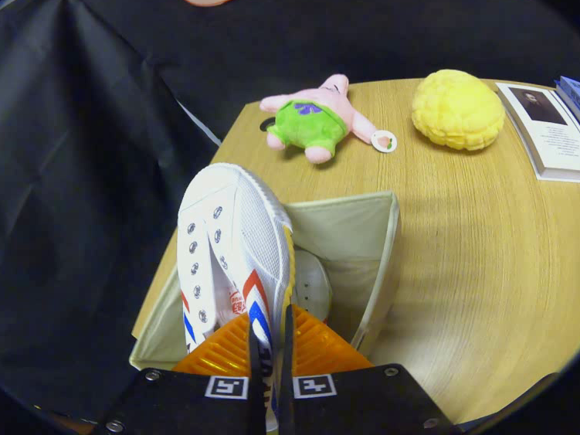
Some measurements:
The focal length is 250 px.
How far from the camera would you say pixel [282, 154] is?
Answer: Its depth is about 20.3 inches.
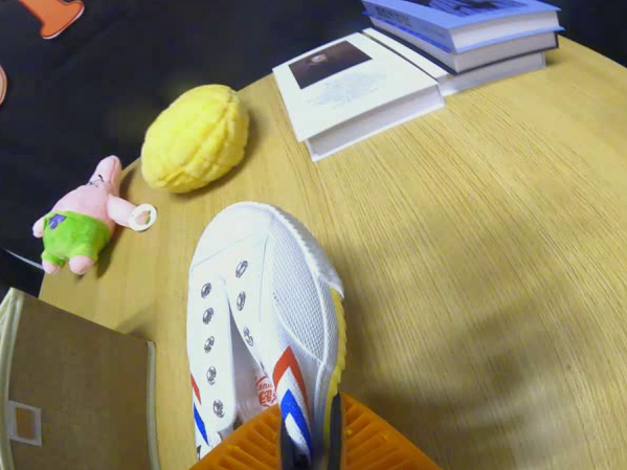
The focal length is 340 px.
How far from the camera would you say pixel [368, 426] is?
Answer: Its depth is about 4.0 inches.
